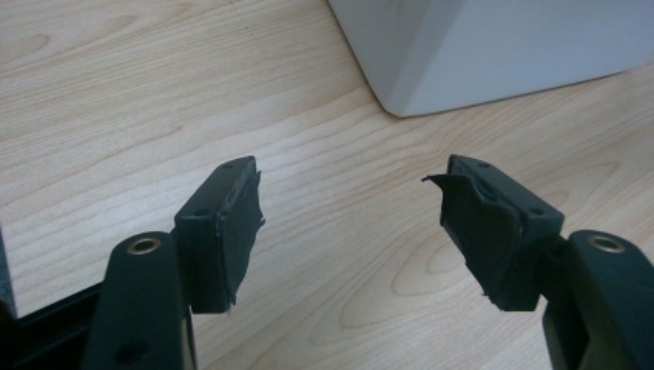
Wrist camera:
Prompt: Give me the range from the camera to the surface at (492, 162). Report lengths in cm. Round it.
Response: around 20 cm

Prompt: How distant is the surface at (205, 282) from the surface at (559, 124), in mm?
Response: around 243 mm

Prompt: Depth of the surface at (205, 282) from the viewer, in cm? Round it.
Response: around 8 cm

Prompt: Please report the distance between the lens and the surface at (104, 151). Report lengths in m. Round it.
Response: around 0.17 m

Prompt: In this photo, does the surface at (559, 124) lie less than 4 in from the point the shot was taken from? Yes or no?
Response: no

